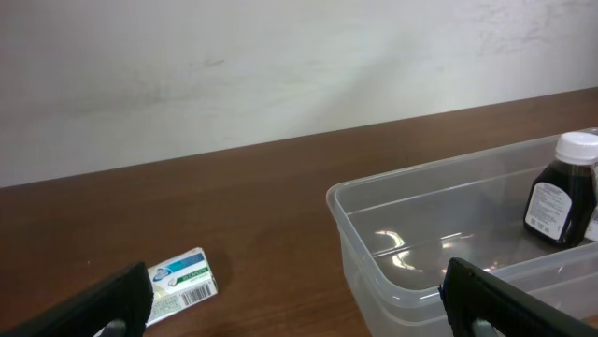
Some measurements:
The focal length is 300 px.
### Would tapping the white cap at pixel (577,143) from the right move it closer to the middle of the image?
Yes

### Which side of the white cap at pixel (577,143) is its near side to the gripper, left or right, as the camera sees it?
Left

